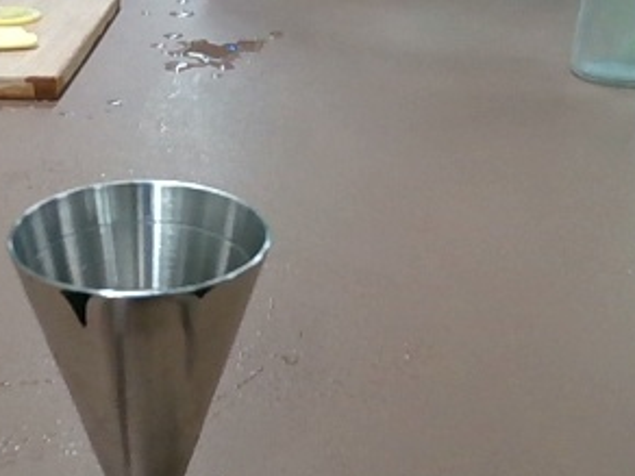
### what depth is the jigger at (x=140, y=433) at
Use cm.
15.5 centimetres.

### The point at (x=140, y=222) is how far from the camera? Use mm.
168 millimetres.

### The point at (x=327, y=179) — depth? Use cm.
48.0 centimetres.

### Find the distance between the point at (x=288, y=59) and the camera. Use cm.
70.6 centimetres.

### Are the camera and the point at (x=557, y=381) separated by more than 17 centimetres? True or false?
True.

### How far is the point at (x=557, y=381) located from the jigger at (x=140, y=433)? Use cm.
20.8 centimetres.

